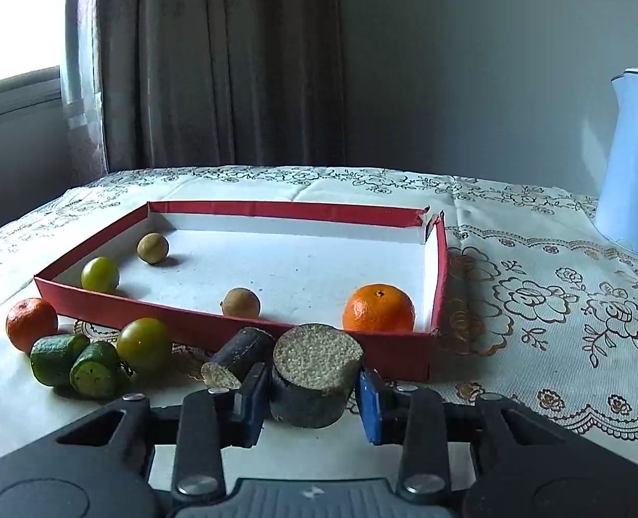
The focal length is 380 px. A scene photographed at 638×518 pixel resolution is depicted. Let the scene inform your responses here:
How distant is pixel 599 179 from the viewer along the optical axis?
2.673ft

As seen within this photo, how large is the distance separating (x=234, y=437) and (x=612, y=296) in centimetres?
34.7

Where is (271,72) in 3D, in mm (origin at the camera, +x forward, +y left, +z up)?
(1082, 140, 572)

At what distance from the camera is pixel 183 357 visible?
232mm

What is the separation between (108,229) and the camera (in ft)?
1.170

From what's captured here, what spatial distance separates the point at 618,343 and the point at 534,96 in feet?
2.985

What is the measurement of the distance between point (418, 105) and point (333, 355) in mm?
1178

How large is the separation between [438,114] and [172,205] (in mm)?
954

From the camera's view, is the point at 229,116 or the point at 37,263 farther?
the point at 229,116

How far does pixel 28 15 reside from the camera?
64.5 cm

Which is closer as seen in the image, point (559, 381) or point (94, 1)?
point (559, 381)

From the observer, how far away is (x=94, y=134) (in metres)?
0.748

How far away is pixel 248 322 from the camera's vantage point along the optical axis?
211 millimetres

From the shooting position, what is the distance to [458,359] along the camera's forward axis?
223mm

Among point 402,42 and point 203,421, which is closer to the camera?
point 203,421

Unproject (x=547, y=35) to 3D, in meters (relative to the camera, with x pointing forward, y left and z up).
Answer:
(0.784, -0.617, 0.613)

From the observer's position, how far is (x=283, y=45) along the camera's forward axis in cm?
110.2
